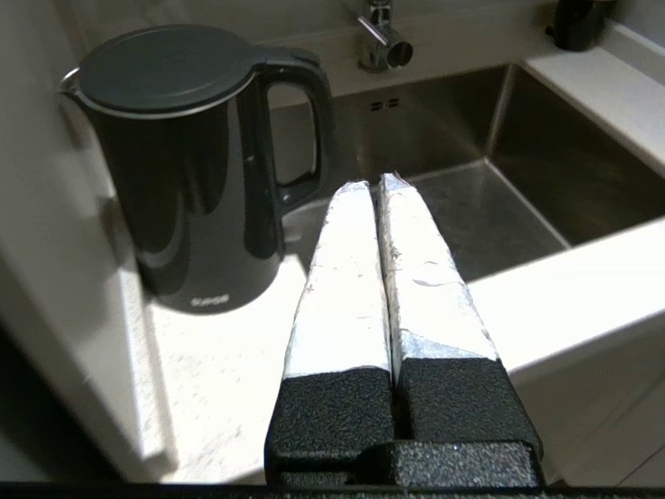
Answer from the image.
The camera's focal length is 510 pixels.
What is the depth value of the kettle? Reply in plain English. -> About 38.0 cm from the camera.
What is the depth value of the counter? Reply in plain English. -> About 56.9 cm from the camera.
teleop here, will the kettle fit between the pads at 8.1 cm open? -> no
